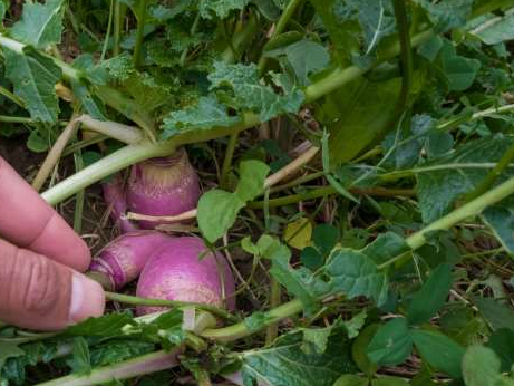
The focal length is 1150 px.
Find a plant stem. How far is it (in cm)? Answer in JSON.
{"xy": [409, 241], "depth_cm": 35.3}
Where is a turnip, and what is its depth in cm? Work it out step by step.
Location: (186, 274)
Edges: (142, 271), (233, 280)
Span in pixels = sqrt((233 - 142)^2 + (280 - 271)^2) = 91 px
Real span ≈ 3.3 cm
Distance from the camera = focal length * real span / span in pixels = 1150 * 3.3 / 91 = 41.7 cm
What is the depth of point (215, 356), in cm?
38.5
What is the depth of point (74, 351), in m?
0.367
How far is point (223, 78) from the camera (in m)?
0.374
